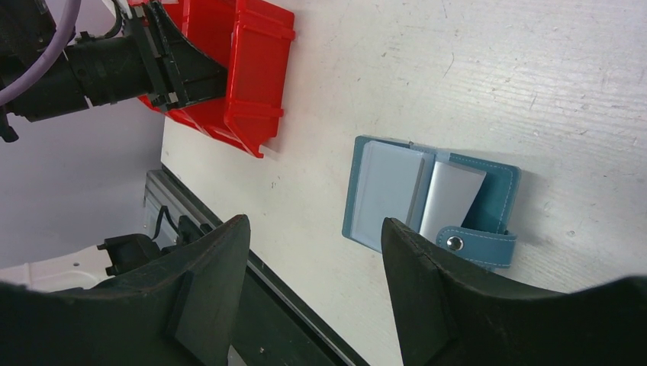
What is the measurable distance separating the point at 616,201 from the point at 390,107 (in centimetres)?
17.5

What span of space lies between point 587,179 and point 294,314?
33.2 cm

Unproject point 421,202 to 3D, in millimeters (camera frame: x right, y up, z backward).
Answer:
(82, -16, -271)

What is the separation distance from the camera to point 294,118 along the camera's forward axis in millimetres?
393

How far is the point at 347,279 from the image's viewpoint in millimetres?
350

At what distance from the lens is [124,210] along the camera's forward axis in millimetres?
726

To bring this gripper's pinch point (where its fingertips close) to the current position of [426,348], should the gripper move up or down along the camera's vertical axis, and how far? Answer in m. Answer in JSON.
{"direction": "down", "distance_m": 0.026}

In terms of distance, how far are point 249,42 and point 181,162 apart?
35.8cm

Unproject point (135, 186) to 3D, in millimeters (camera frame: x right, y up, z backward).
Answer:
(-408, -9, -724)

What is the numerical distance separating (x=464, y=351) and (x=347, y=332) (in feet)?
1.03

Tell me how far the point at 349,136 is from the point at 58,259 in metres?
0.41

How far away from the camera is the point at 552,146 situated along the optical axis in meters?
0.22

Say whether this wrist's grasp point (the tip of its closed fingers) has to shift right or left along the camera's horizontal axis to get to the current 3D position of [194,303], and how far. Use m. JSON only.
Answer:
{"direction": "left", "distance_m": 0.029}

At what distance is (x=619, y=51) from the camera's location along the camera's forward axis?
0.631ft

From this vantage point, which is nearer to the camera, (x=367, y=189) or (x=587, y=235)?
(x=587, y=235)

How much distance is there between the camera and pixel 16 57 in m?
0.26

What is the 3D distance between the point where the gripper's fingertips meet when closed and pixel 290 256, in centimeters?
27.7

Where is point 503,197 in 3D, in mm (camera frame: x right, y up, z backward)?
(117, -9, -211)

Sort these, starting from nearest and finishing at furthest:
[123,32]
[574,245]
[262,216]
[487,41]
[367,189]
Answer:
[574,245] < [487,41] < [367,189] < [123,32] < [262,216]

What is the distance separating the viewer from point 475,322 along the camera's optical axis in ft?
0.20

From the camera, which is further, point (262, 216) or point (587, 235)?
point (262, 216)

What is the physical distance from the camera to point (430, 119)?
0.28 m

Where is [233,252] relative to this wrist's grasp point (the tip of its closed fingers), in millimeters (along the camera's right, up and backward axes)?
(-28, -7, 31)

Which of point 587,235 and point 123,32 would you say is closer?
point 587,235

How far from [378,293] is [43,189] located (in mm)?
642

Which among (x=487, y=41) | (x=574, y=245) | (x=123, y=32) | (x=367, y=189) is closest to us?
(x=574, y=245)

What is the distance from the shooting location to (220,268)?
0.339ft
